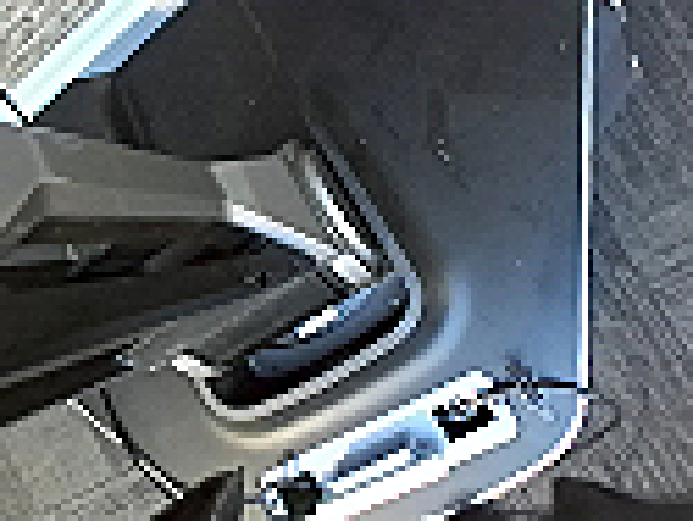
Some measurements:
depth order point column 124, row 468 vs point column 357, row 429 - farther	point column 124, row 468
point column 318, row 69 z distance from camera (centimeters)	43.2
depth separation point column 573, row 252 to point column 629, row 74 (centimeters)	6.6
